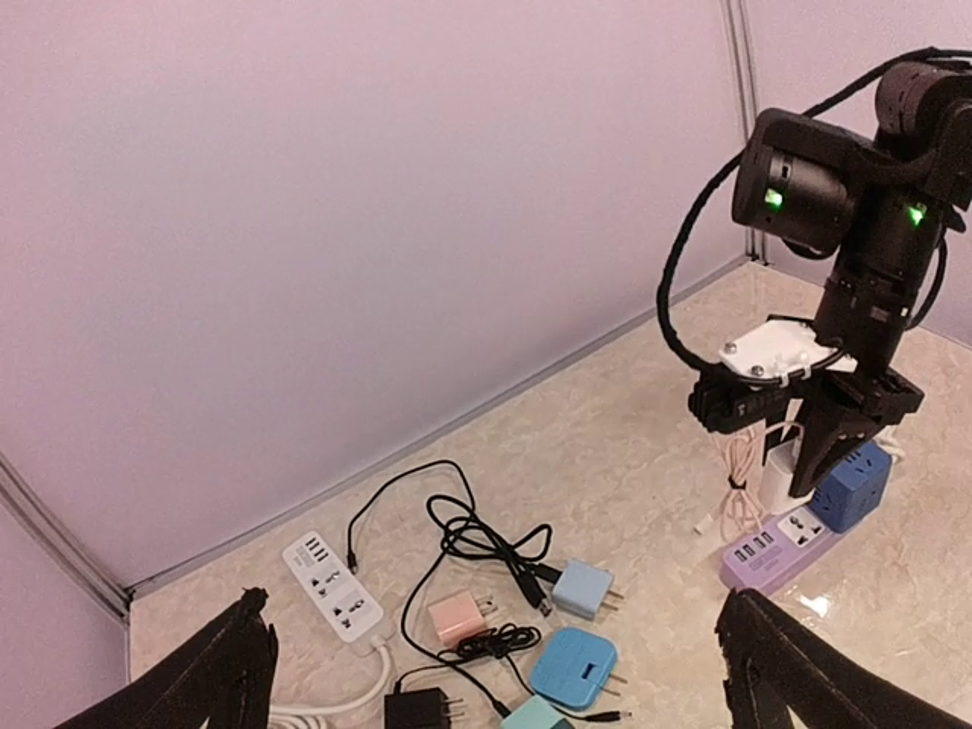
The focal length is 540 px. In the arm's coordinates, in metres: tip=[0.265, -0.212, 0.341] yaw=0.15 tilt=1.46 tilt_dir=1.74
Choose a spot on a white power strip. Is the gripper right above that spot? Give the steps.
White power strip: pixel (350, 608)
Spot straight below the gripper: below the picture
Offset right in the picture ~ -0.203 m
Offset up in the picture ~ 0.213 m
Picture right, in the arm's axes = (cos(yaw), sin(yaw)) = (cos(0.15), sin(0.15)) = (0.989, 0.149)
Picture up, in the arm's axes = (-sin(yaw), cos(yaw)) = (-0.149, 0.989)
Move = offset right * picture right + offset up * picture up = -0.203 * (0.989, 0.149) + 0.213 * (-0.149, 0.989) = (-0.233, 0.180) m
Goal = tip + move = (0.265, -0.212) + (-0.233, 0.180) = (0.032, -0.032) m
Distance to move = sqrt((-0.233)**2 + 0.180**2) = 0.294 m
Lined up (within 0.02 m)? 0.294 >= 0.02, so no
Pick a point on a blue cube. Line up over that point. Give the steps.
Blue cube: pixel (848, 494)
Spot straight below the gripper: below the picture
Offset right in the picture ~ 0.240 m
Offset up in the picture ~ 0.189 m
Picture right, in the arm's axes = (cos(yaw), sin(yaw)) = (cos(0.15), sin(0.15)) = (0.989, 0.149)
Picture up, in the arm's axes = (-sin(yaw), cos(yaw)) = (-0.149, 0.989)
Move = offset right * picture right + offset up * picture up = 0.240 * (0.989, 0.149) + 0.189 * (-0.149, 0.989) = (0.209, 0.223) m
Goal = tip + move = (0.265, -0.212) + (0.209, 0.223) = (0.474, 0.011) m
Distance to move = sqrt(0.209**2 + 0.223**2) = 0.306 m
Lined up before moving (within 0.02 m)? 0.306 >= 0.02, so no
